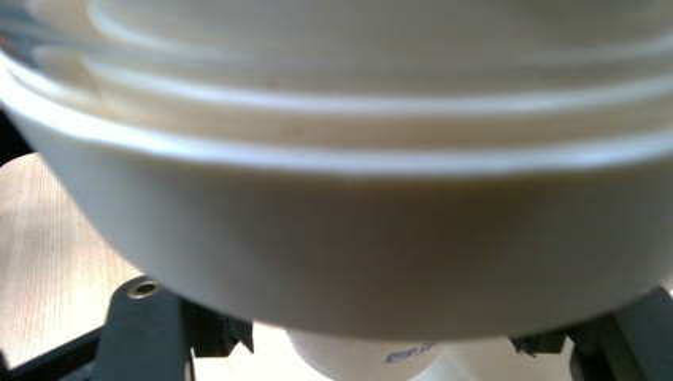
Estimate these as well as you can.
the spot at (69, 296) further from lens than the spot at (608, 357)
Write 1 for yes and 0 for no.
1
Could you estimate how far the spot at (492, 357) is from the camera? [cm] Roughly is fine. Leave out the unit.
20
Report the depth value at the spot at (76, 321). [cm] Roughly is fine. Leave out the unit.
22
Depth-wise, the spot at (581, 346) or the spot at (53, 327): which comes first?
spot at (581, 346)
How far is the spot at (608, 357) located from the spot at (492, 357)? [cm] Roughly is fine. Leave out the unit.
17
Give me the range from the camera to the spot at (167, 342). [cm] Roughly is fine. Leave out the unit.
6
